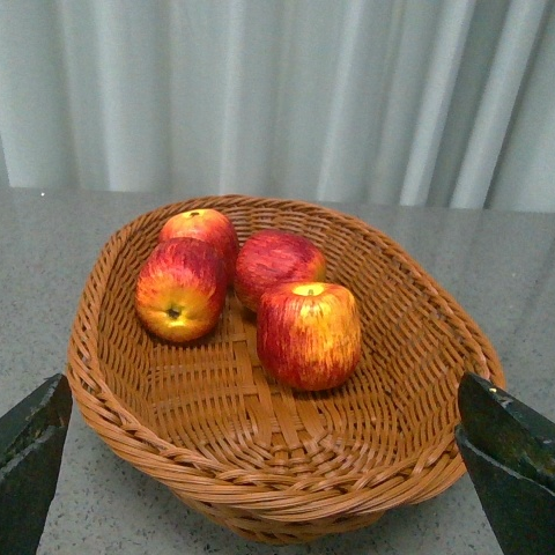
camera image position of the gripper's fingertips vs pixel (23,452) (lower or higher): higher
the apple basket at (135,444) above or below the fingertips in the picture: below
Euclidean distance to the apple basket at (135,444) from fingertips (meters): 0.104
